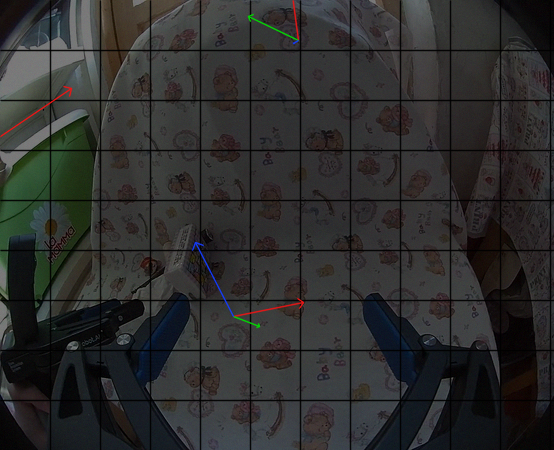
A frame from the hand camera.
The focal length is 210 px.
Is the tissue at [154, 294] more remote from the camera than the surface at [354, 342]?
yes

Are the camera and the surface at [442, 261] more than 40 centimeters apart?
no

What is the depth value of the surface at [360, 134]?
Close to 17.1 centimeters.

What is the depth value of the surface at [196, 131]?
Depth: 18.7 centimeters.

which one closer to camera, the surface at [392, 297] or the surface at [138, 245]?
The surface at [392, 297], I think.

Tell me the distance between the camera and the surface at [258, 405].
About 12.8 centimeters from the camera.

